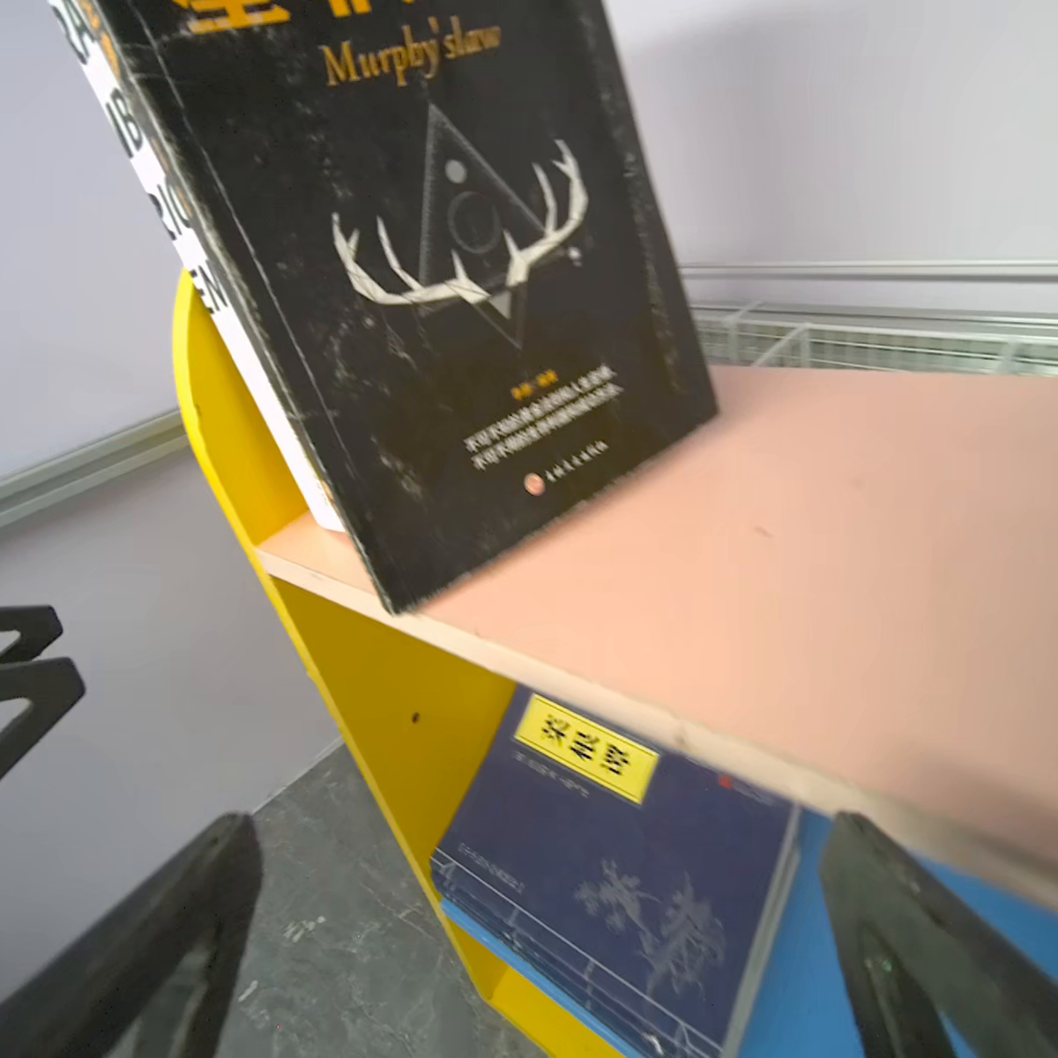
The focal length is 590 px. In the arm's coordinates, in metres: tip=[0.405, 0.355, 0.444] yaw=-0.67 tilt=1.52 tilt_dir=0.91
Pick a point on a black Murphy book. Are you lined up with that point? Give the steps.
Black Murphy book: at (390, 163)
Where the gripper would land, going straight down: (558, 941)
Gap right in the picture ≈ -0.020 m
Gap up in the picture ≈ 0.140 m
Picture right, in the arm's axes = (cos(yaw), sin(yaw)) = (cos(-0.67), sin(-0.67)) = (0.784, -0.621)
Picture up, in the arm's axes = (-sin(yaw), cos(yaw)) = (0.621, 0.784)
Move = gap right × picture right + gap up × picture up = -0.020 × (0.784, -0.621) + 0.140 × (0.621, 0.784) = (0.071, 0.122) m
Target = tip + move = (0.405, 0.355) + (0.071, 0.122) = (0.476, 0.477) m
Length of the move = √(0.071² + 0.122²) = 0.141 m
Lined up (within 0.02 m)? 0.141 ≥ 0.02, so no
